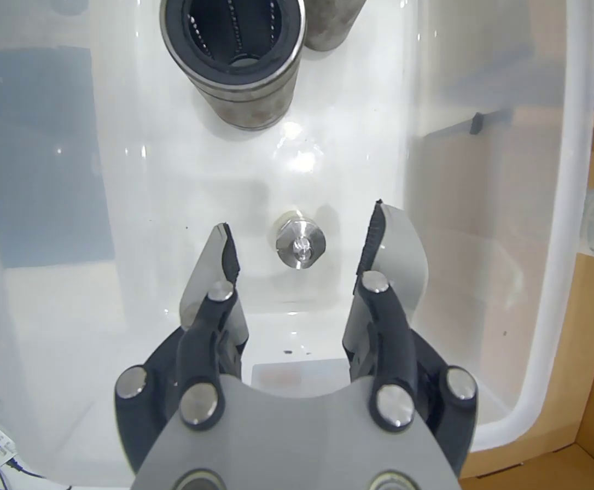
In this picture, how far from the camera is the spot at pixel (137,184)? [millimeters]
Approx. 160 millimeters
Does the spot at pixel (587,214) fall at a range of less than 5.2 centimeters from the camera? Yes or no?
No
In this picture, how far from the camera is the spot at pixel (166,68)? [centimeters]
Approx. 14.5 centimeters
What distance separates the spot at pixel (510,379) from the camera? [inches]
Approx. 4.2 inches
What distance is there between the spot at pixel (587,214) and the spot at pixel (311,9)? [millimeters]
Approx. 181 millimeters
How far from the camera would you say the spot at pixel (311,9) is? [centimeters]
Approx. 11.2 centimeters
